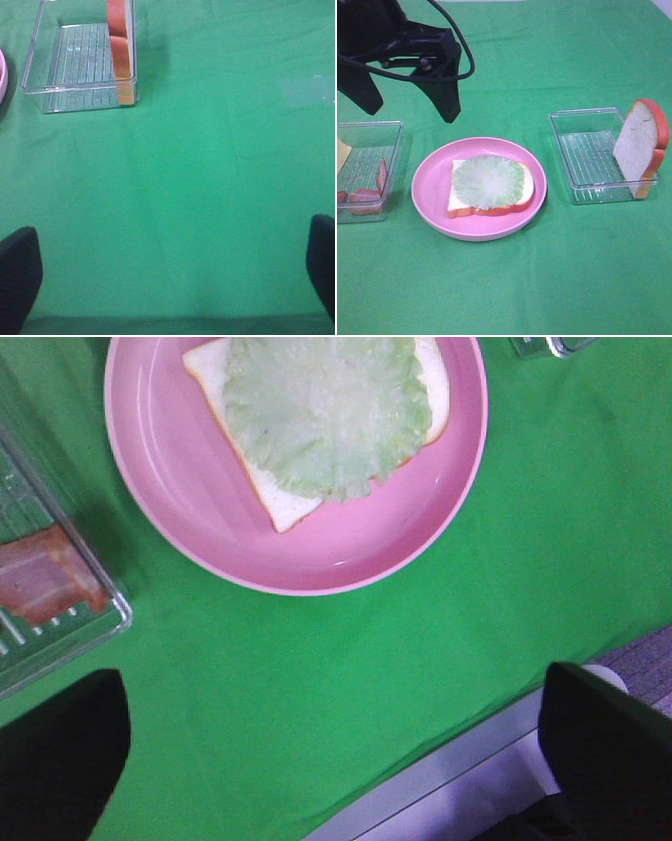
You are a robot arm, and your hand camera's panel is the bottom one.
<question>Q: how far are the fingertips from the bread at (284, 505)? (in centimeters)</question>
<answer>roughly 19.0 cm</answer>
